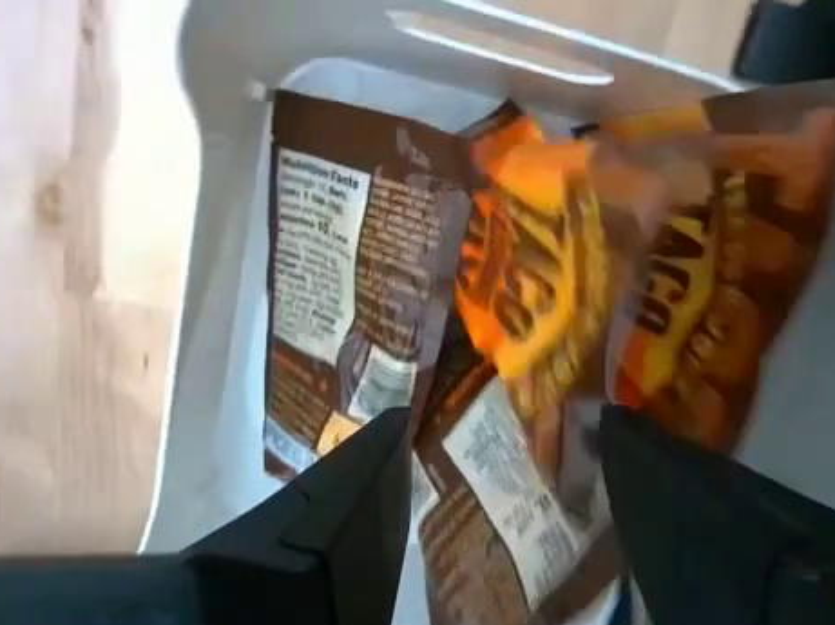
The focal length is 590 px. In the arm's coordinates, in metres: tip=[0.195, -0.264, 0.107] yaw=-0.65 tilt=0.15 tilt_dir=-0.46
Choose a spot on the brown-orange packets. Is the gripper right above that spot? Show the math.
Brown-orange packets: at (549, 307)
Spot straight below the gripper: (463, 361)
Offset right in the picture ≈ 0.017 m
Offset up in the picture ≈ 0.018 m
Picture right, in the arm's axes = (cos(yaw), sin(yaw)) = (cos(-0.65), sin(-0.65)) = (0.796, -0.605)
Picture up, in the arm's axes = (-sin(yaw), cos(yaw)) = (0.605, 0.796)
Move = offset right × picture right + offset up × picture up = 0.017 × (0.796, -0.605) + 0.018 × (0.605, 0.796) = (0.024, 0.004) m
New position = tip + move = (0.195, -0.264) + (0.024, 0.004) = (0.219, -0.260) m
Length of the move = √(0.024² + 0.004²) = 0.024 m
Lined up (within 0.02 m)? 0.024 ≥ 0.02, so no
